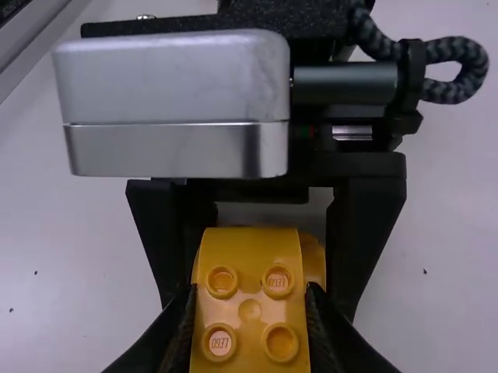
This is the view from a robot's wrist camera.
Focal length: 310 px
Where along the depth axis is the yellow block seen at (249, 311), counting from the camera?
Answer: 3.4 inches
